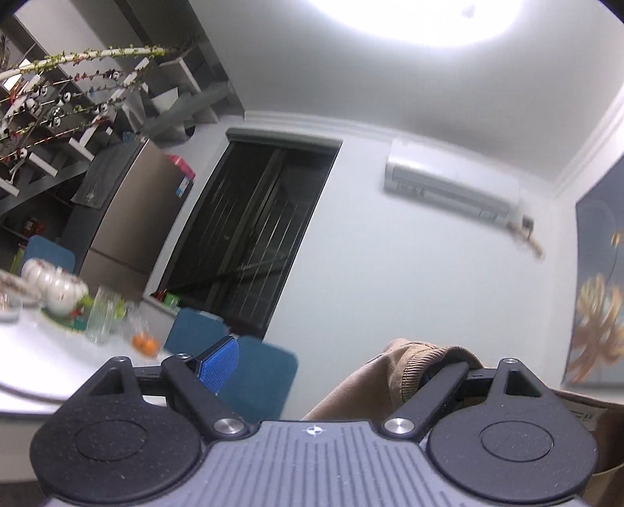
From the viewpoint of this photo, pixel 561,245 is 1.27 m away.
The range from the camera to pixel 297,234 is 1.75 m.
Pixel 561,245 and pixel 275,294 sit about 1.76 m from each other.
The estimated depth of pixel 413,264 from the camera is 1.51 m.
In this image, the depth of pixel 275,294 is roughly 1.66 m.
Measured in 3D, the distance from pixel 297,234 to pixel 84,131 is 1.70 m.
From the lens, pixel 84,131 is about 1.35 m away.
